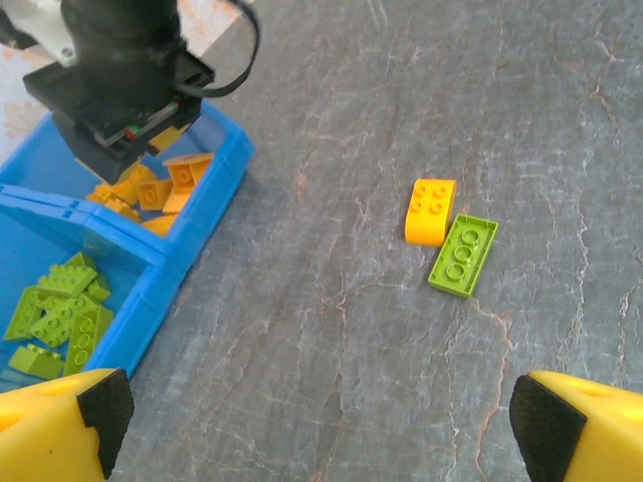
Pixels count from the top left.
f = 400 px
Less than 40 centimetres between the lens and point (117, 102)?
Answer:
yes
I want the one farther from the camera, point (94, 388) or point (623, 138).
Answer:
point (623, 138)
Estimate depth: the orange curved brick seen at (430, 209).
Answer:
roughly 32.1 centimetres
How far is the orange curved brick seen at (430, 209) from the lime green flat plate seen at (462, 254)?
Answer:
roughly 4.5 centimetres
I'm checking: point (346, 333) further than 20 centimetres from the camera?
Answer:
yes
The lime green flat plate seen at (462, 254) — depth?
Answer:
roughly 30.3 centimetres
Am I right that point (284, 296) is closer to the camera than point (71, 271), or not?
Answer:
yes
